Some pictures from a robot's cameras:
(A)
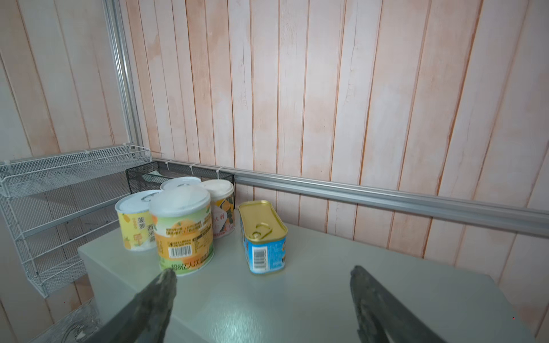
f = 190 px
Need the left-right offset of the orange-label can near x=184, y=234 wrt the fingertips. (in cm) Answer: Left: 9 cm
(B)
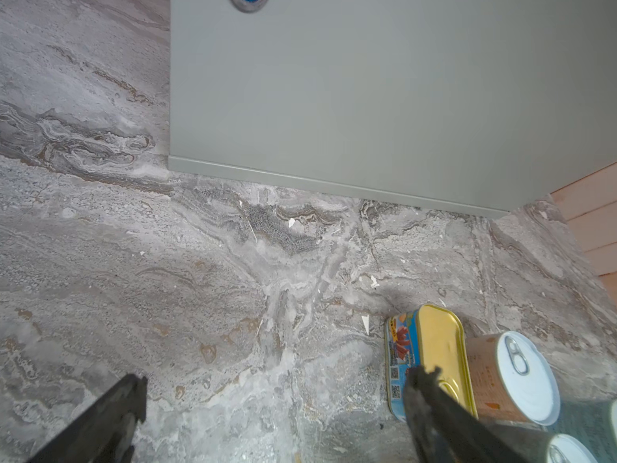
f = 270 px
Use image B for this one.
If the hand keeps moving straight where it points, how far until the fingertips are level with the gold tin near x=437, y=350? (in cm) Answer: 11 cm
